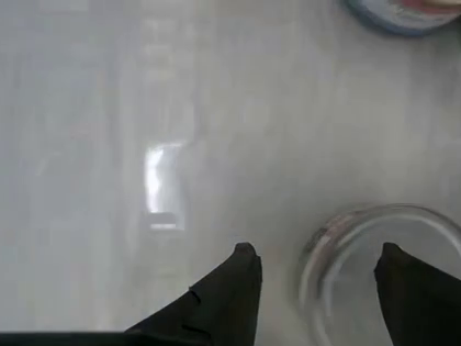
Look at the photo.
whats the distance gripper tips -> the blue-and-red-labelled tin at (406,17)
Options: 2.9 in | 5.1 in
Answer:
5.1 in
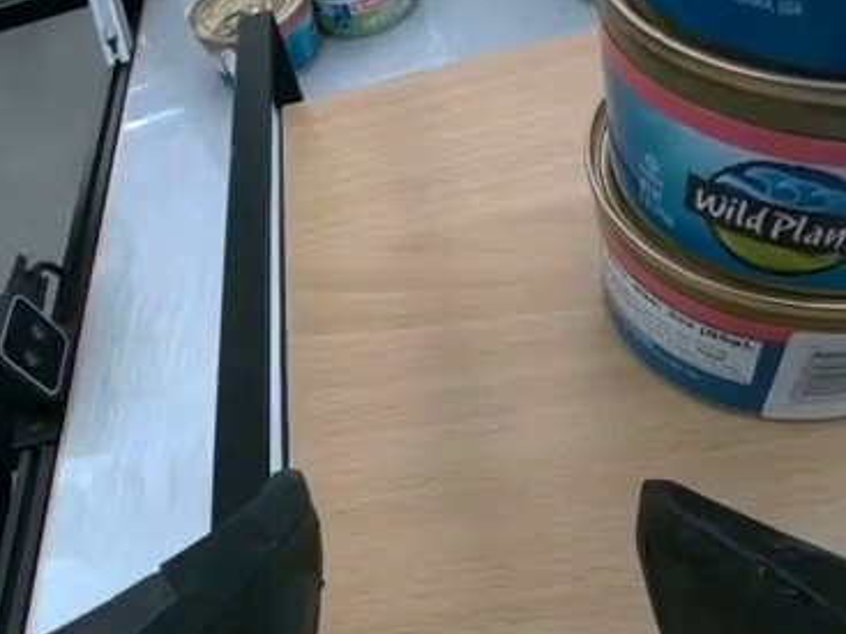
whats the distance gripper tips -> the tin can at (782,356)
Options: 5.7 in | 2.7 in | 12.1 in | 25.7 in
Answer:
2.7 in
